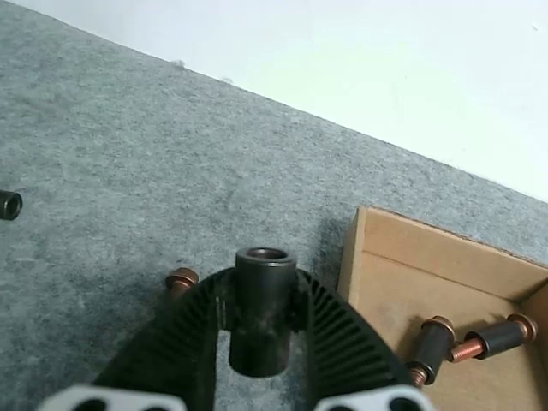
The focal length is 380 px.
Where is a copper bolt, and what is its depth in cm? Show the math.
Position in the image: (181, 278)
Opposite edges: (168, 289), (192, 270)
Size in pixels = sqrt((192 - 168)^2 + (289 - 270)^2) = 31 px
Physical size ≈ 1.8 cm
Distance = focal length * physical size / size in pixels = 380 * 1.8 / 31 = 22.1 cm
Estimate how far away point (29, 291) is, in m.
0.211
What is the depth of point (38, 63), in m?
0.393
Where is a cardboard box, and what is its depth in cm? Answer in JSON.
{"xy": [409, 271], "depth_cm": 29.3}
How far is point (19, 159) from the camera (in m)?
0.284
